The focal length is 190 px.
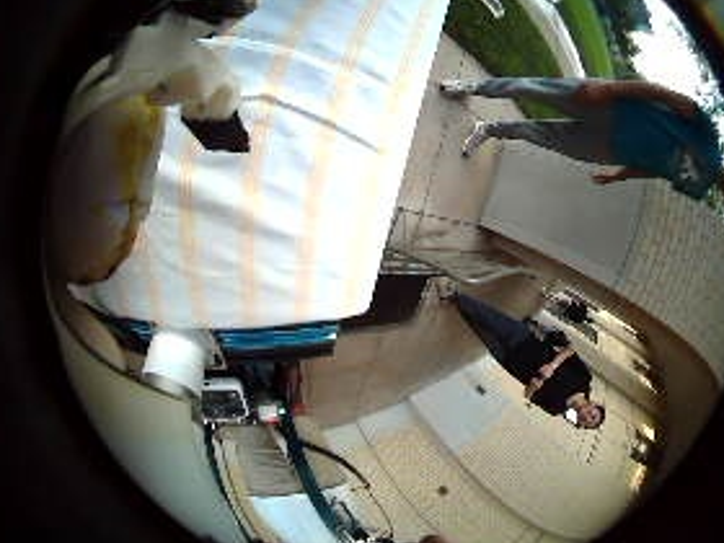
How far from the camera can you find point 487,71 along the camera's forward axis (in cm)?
72.1

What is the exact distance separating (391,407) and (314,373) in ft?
6.515

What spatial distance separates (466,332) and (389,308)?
7.564 feet

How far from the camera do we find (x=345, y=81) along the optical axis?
13.4 cm

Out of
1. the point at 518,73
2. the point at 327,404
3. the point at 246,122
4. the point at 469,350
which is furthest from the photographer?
the point at 469,350

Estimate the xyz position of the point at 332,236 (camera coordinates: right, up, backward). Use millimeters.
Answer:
(-34, 38, -220)

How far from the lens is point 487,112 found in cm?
91.1

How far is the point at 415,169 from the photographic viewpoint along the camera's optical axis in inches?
38.81

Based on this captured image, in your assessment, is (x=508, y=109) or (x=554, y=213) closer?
(x=554, y=213)

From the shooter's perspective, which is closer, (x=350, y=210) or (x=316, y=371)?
(x=350, y=210)

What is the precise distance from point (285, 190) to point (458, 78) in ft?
4.624

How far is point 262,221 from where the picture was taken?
0.182m

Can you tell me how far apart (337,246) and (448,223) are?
1.303m

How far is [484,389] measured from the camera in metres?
2.876

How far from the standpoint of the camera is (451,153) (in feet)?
3.307

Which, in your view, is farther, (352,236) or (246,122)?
(352,236)

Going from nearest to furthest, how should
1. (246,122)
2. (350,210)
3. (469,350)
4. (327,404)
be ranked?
(246,122) < (350,210) < (327,404) < (469,350)

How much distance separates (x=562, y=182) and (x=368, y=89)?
1.490 metres

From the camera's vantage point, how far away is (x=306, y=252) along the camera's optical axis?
0.711ft

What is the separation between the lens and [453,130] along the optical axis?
92.3 centimetres

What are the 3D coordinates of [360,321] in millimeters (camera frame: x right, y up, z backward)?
(-7, -191, -744)

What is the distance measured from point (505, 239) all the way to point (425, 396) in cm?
287.0

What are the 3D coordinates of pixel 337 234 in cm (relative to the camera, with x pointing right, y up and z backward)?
(-2.9, 4.2, -22.1)
